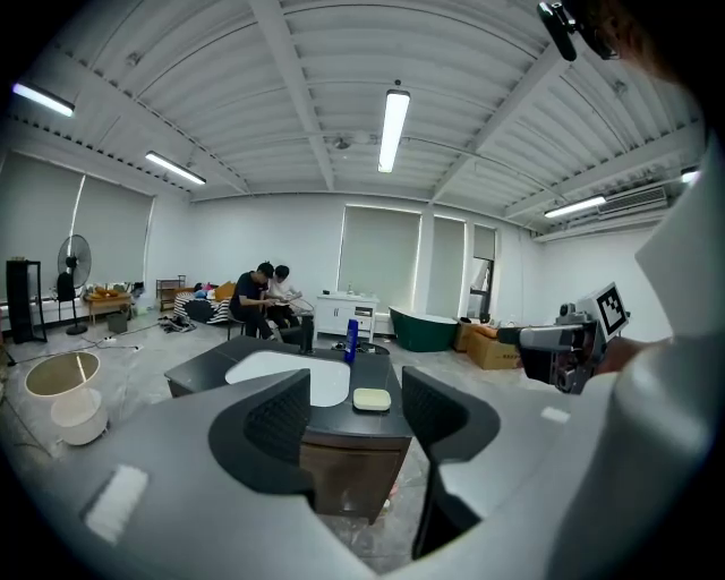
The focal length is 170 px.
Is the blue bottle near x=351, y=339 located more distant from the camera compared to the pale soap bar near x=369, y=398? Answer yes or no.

yes

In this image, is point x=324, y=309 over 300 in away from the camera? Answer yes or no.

no

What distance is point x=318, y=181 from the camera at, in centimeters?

304.7

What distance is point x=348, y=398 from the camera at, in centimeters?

48.8

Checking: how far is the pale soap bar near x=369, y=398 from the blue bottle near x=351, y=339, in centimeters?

30.3

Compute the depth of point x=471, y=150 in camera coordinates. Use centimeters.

158.5

